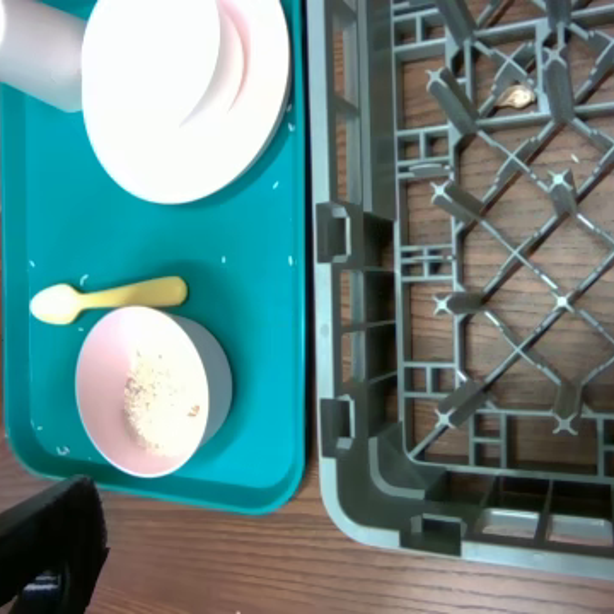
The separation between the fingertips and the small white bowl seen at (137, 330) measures thirty-five centimetres.
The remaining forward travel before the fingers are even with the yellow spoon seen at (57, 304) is thirty-four centimetres.
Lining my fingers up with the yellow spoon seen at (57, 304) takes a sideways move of twenty-six centimetres left.
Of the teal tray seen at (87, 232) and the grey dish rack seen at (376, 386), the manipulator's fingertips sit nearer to the grey dish rack.
